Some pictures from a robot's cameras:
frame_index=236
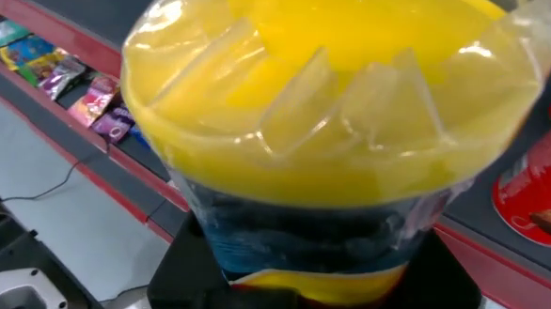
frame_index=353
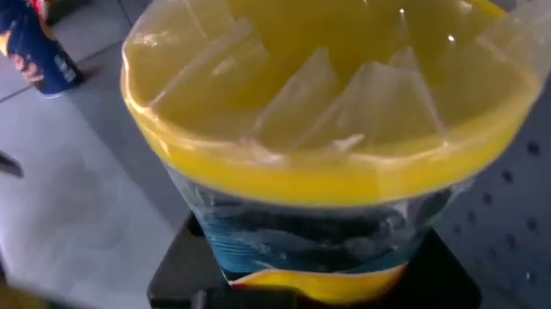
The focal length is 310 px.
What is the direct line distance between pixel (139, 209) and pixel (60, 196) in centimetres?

As the crow flies, pixel (139, 209) to pixel (60, 196) is 9.5 cm.

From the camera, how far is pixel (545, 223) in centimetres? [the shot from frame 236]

The camera depth at pixel (545, 223) is 20.7 cm.

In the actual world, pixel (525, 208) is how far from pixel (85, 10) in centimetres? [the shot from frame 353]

The actual distance between pixel (525, 208) and pixel (85, 10) is close to 74.7 cm.

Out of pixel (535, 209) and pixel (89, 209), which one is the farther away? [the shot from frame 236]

Checking pixel (535, 209) against pixel (89, 209), the farther from the camera turns out to be pixel (89, 209).

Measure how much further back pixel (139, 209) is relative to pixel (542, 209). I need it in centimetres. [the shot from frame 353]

Behind pixel (542, 209), at a greater camera distance, sits pixel (139, 209), by 13.6 cm.

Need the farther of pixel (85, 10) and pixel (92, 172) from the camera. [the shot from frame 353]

In terms of distance to the camera, between pixel (85, 10) and pixel (92, 172) the larger belongs to pixel (85, 10).

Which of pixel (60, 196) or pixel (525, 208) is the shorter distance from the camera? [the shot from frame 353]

Of the two, pixel (60, 196) and pixel (525, 208), the one nearest the camera is pixel (525, 208).

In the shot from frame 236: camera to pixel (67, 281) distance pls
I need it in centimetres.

The distance between the lens and pixel (67, 281) is 39.5 cm.

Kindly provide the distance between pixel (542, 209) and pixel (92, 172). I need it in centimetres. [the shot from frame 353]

Between pixel (542, 209) and pixel (92, 172), the distance is 38.8 cm.

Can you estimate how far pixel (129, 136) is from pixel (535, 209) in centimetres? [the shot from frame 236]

The distance separating pixel (535, 209) and pixel (129, 136) is roughly 84.8 cm.

